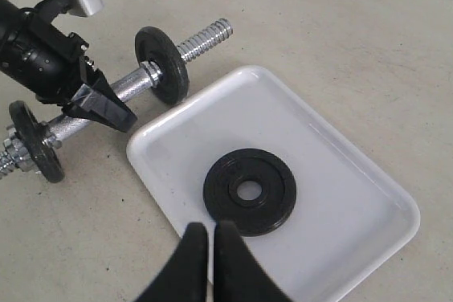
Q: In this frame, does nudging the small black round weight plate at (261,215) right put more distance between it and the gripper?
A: Yep.
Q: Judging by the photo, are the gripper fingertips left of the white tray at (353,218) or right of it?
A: Left.
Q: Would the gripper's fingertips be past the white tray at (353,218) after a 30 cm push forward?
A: Yep.
